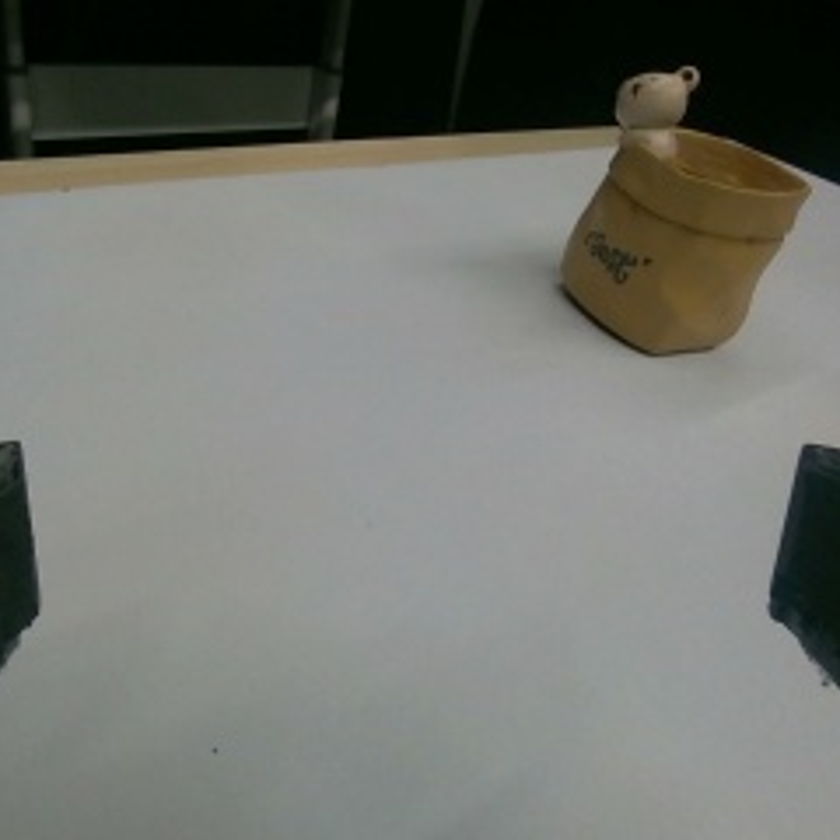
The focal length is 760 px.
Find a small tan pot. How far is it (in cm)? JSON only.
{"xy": [684, 225], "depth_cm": 30.0}
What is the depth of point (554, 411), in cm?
29.0
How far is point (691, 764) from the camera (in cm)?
18.0
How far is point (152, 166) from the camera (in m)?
0.419
